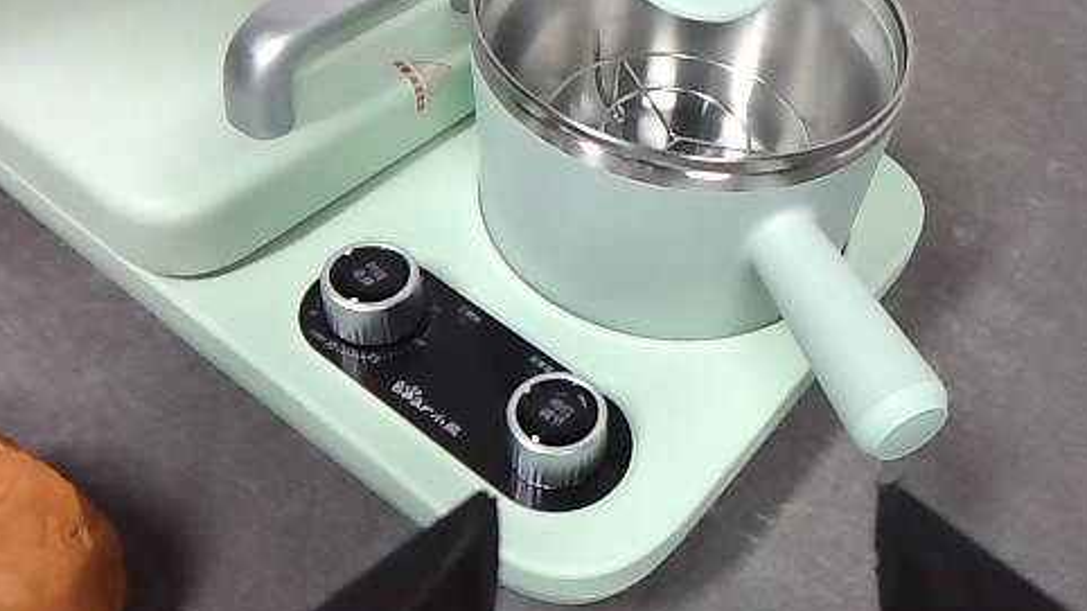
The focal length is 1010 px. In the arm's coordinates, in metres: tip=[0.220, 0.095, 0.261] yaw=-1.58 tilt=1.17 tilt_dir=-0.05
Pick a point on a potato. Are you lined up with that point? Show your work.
Potato: pixel (39, 569)
Where the gripper would land if it went straight down: below the picture
Gap right in the picture ≈ -0.174 m
Gap up in the picture ≈ 0.088 m
Picture right, in the arm's axes = (cos(yaw), sin(yaw)) = (cos(-1.58), sin(-1.58)) = (-0.009, -1.000)
Picture up, in the arm's axes = (-sin(yaw), cos(yaw)) = (1.000, -0.009)
Move = gap right * picture right + gap up * picture up = -0.174 * (-0.009, -1.000) + 0.088 * (1.000, -0.009) = (0.090, 0.173) m
Goal = tip + move = (0.220, 0.095) + (0.090, 0.173) = (0.310, 0.268) m
Distance to move = sqrt(0.090^2 + 0.173^2) = 0.195 m
Lined up (within 0.02 m)? 0.195 >= 0.02, so no
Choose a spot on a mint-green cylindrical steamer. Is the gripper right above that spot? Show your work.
Mint-green cylindrical steamer: pixel (691, 62)
Where the gripper would land if it went straight down: below the picture
Gap right in the picture ≈ 0.010 m
Gap up in the picture ≈ 0.241 m
Picture right, in the arm's axes = (cos(yaw), sin(yaw)) = (cos(-1.58), sin(-1.58)) = (-0.009, -1.000)
Picture up, in the arm's axes = (-sin(yaw), cos(yaw)) = (1.000, -0.009)
Move = gap right * picture right + gap up * picture up = 0.010 * (-0.009, -1.000) + 0.241 * (1.000, -0.009) = (0.241, -0.012) m
Goal = tip + move = (0.220, 0.095) + (0.241, -0.012) = (0.461, 0.083) m
Distance to move = sqrt(0.241^2 + (-0.012)^2) = 0.241 m
Lined up (within 0.02 m)? 0.241 >= 0.02, so no
